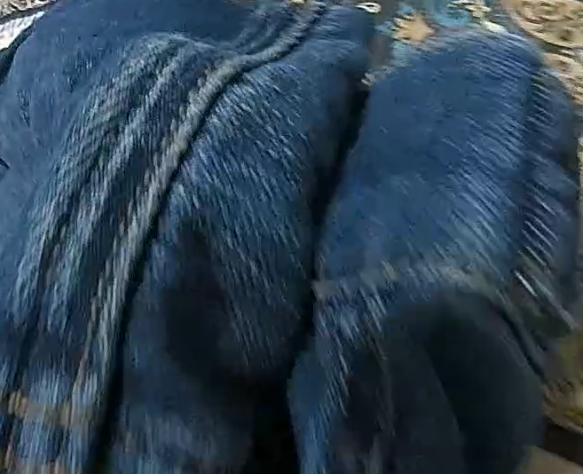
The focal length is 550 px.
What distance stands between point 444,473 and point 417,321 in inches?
0.79

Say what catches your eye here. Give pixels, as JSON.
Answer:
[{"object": "jeans", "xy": [217, 314]}]

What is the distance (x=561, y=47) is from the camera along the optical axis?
0.119 metres

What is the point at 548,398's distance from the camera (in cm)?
11.0

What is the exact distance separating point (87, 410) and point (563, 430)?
0.101 metres

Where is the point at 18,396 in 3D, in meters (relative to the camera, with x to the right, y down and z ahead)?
(-0.032, 0.018, 0.057)

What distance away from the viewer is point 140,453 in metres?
0.058

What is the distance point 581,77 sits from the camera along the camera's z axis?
0.117 meters

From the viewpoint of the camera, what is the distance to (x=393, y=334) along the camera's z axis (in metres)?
0.063

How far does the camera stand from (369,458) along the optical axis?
60 millimetres

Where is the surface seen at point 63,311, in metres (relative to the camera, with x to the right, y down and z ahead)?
(-0.027, 0.008, 0.060)

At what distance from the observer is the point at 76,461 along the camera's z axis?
0.055 meters

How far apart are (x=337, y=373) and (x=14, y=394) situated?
1.52 inches

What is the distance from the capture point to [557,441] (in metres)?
0.106

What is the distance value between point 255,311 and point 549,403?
81 millimetres
